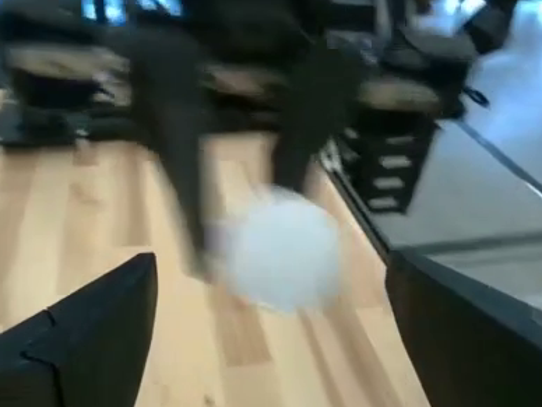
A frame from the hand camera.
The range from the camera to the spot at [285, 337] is 0.390 meters.
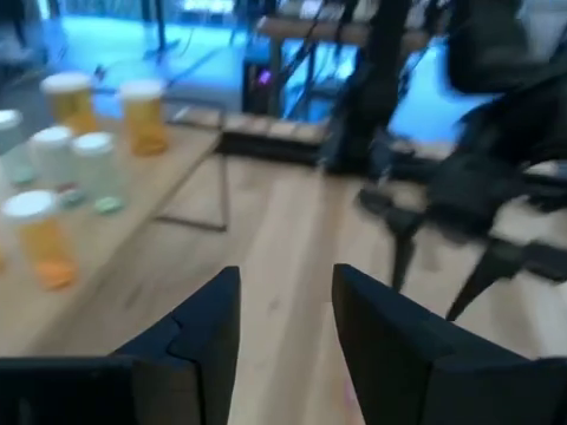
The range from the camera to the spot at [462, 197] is 0.298 meters.
